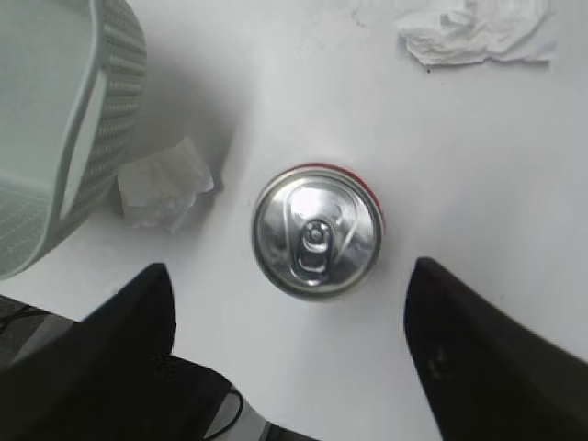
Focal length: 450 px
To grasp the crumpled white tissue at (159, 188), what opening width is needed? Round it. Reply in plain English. Width-wise, the crumpled white tissue at (159, 188) comes in at 7 cm.
